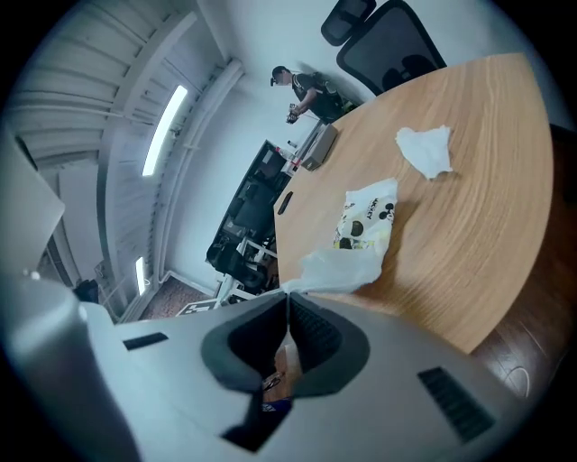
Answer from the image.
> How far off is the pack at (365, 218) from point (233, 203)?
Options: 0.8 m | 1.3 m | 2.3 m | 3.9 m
2.3 m
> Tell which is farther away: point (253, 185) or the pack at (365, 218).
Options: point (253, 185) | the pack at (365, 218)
point (253, 185)
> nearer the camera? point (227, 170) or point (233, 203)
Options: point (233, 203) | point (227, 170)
point (233, 203)
